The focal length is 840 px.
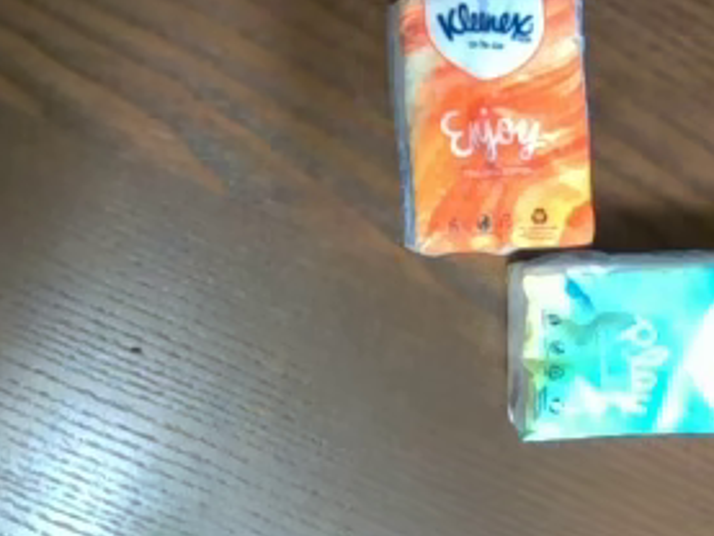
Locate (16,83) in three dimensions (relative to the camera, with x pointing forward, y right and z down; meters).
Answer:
(0.246, -0.101, -0.055)

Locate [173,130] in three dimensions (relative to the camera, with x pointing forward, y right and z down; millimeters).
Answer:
(251, -55, -41)

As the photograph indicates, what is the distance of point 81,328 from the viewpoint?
25.6 centimetres

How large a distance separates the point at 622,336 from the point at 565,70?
76 millimetres

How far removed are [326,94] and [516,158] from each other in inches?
2.45

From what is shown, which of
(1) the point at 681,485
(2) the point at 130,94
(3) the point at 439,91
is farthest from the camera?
(1) the point at 681,485

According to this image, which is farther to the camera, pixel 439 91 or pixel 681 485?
pixel 681 485

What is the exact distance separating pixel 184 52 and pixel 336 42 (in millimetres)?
46

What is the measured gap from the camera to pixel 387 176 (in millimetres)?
258

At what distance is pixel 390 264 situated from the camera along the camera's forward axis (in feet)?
0.857

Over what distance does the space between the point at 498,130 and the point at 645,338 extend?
0.237 ft

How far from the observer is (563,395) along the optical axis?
237 mm

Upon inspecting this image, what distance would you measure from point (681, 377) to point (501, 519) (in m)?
0.077

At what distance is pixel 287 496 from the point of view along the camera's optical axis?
0.876ft

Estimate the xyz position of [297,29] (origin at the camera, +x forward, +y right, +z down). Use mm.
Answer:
(251, -18, -72)

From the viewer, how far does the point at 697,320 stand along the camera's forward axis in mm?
237

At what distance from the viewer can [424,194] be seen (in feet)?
0.753

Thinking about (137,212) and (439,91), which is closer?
(439,91)

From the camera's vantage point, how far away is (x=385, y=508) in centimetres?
27.0

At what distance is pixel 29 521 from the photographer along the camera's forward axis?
26.1 centimetres

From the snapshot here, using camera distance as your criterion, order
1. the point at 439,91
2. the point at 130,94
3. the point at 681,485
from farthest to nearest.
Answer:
the point at 681,485
the point at 130,94
the point at 439,91

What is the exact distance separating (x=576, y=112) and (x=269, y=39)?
93 millimetres

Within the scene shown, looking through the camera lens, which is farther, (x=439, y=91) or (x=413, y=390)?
(x=413, y=390)
